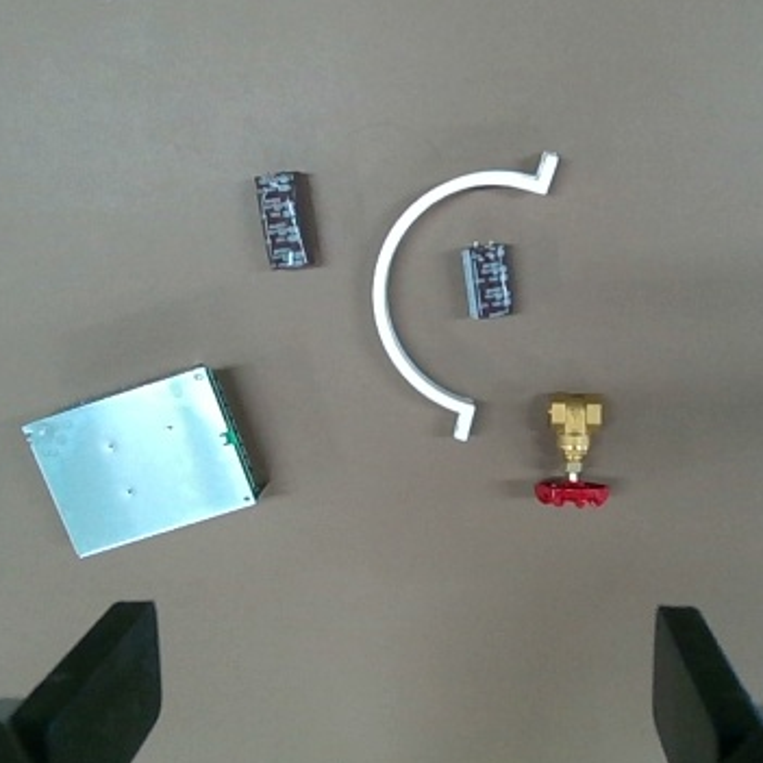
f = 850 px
Measured along the approach axis, the fingertips are short of the white curved clip at (518,181) by 386mm.
Aiming the end effector at the white curved clip at (518,181) requires, in the camera image, a move up.
Measured against the claw, the white curved clip at (518,181) lies right.
